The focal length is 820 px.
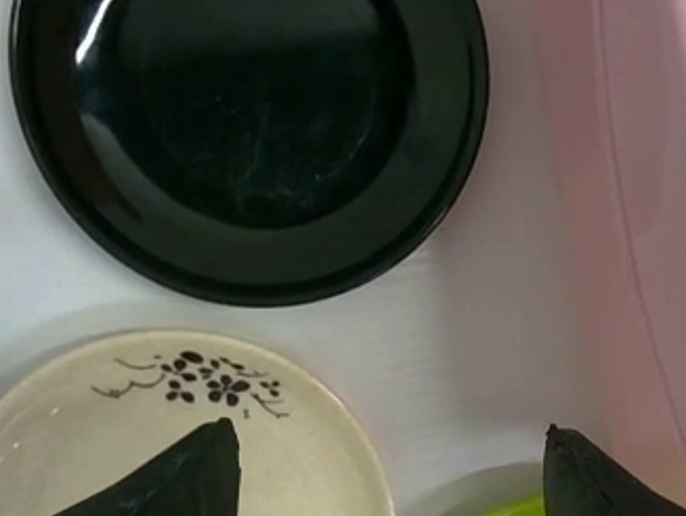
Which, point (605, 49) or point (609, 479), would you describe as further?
point (605, 49)

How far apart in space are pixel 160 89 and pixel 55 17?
0.036 metres

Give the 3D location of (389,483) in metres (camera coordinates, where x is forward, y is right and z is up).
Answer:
(0.298, 0.017, -0.084)

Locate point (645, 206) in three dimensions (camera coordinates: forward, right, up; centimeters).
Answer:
(18.0, 6.8, 1.2)

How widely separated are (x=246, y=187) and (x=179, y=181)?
0.071ft

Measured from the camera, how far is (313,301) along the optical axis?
0.284 meters

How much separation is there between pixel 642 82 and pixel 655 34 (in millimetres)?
11

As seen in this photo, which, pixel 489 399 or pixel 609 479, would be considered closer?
pixel 609 479

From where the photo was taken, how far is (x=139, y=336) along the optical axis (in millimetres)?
284

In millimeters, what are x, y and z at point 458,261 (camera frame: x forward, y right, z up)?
(298, 42, -1)

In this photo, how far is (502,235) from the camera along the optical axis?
0.299 metres

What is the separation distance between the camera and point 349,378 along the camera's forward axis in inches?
11.68

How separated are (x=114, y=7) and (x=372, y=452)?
0.170 metres

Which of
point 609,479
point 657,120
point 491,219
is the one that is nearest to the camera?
point 609,479

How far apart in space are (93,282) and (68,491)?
73mm

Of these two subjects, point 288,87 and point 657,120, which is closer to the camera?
point 657,120

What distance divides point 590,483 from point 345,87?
0.204m

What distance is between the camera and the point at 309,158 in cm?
28.7

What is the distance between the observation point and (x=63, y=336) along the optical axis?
0.287 m

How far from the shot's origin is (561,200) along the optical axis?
0.301 meters

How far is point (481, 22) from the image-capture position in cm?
28.2

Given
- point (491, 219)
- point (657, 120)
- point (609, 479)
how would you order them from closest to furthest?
point (609, 479), point (657, 120), point (491, 219)

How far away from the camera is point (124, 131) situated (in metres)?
0.279
